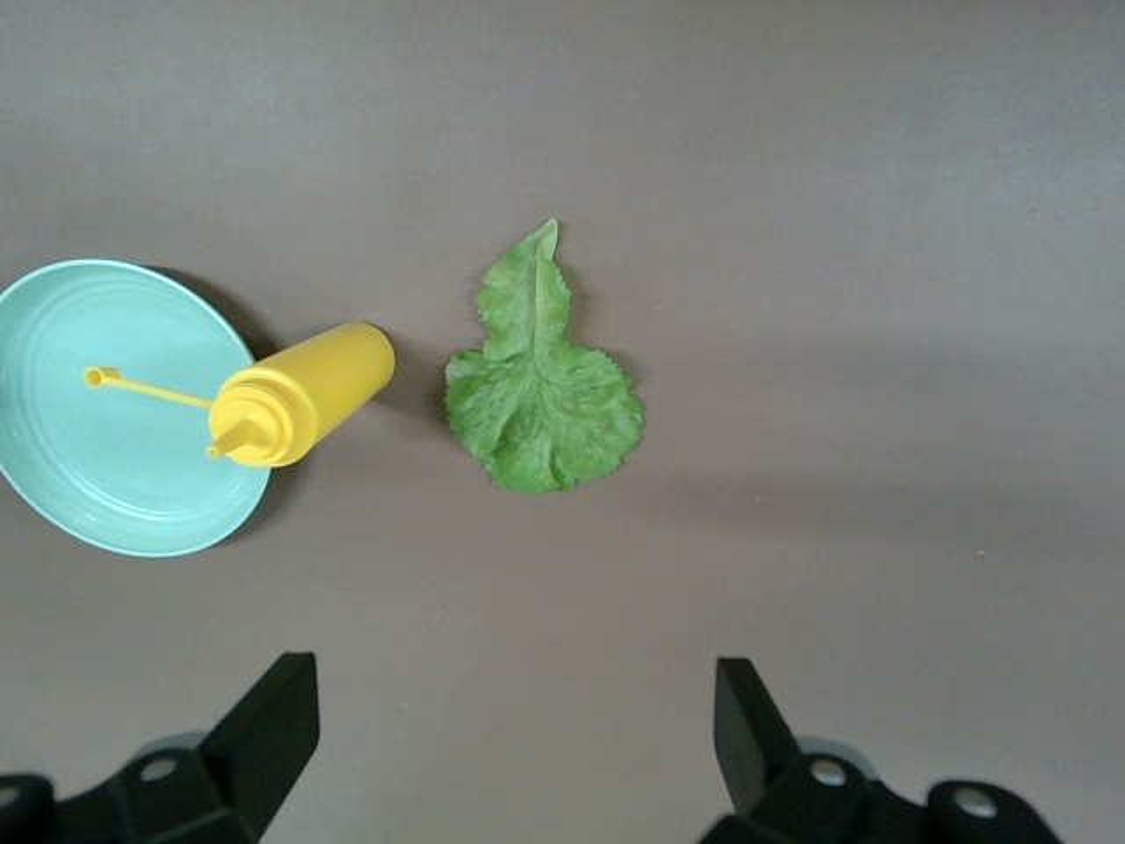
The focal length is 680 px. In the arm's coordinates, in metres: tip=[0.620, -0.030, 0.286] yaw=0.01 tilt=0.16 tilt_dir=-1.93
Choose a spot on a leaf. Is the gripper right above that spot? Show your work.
Leaf: at (540, 405)
Spot straight below the gripper: (571, 404)
Offset right in the image ≈ -0.019 m
Offset up in the image ≈ -0.001 m
Image right, in the arm's axes = (cos(yaw), sin(yaw)) = (cos(0.01), sin(0.01)) = (1.000, 0.010)
Image up, in the arm's axes = (-sin(yaw), cos(yaw)) = (-0.010, 1.000)
Move = offset right × image right + offset up × image up = -0.019 × (1.000, 0.010) + (-0.001) × (-0.010, 1.000) = (-0.019, -0.001) m
New position = tip + move = (0.620, -0.030) + (-0.019, -0.001) = (0.601, -0.031) m
Distance to move = √((-0.019)² + (-0.001)²) = 0.019 m
Lined up (within 0.02 m)? 0.019 < 0.02, so yes
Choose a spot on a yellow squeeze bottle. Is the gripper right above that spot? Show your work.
Yellow squeeze bottle: at (278, 405)
Spot straight below the gripper: (571, 404)
Offset right in the image ≈ -0.122 m
Offset up in the image ≈ 0.032 m
Image right, in the arm's axes = (cos(yaw), sin(yaw)) = (cos(0.01), sin(0.01)) = (1.000, 0.010)
Image up, in the arm's axes = (-sin(yaw), cos(yaw)) = (-0.010, 1.000)
Move = offset right × image right + offset up × image up = -0.122 × (1.000, 0.010) + 0.032 × (-0.010, 1.000) = (-0.122, 0.031) m
New position = tip + move = (0.620, -0.030) + (-0.122, 0.031) = (0.498, 0.001) m
Distance to move = √((-0.122)² + 0.031²) = 0.126 m
Lined up (within 0.02 m)? 0.126 ≥ 0.02, so no
